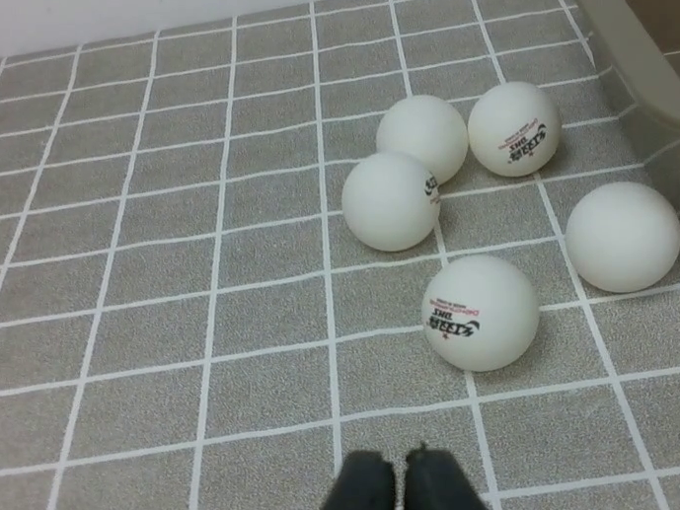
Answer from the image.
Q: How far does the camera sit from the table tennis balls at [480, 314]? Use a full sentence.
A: The distance from the camera to the table tennis balls at [480, 314] comes out to 11.5 inches.
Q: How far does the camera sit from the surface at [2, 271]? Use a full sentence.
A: The distance from the camera to the surface at [2, 271] comes out to 15.6 inches.
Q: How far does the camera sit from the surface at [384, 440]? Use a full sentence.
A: The distance from the camera to the surface at [384, 440] comes out to 11.6 inches.
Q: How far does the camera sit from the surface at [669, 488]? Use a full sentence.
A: The distance from the camera to the surface at [669, 488] comes out to 10.4 inches.
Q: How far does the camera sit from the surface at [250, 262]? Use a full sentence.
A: The distance from the camera to the surface at [250, 262] comes out to 14.8 inches.
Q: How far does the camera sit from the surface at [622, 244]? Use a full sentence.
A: The distance from the camera to the surface at [622, 244] comes out to 12.3 inches.
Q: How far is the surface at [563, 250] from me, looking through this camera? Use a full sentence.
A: The surface at [563, 250] has a depth from the camera of 13.9 inches.
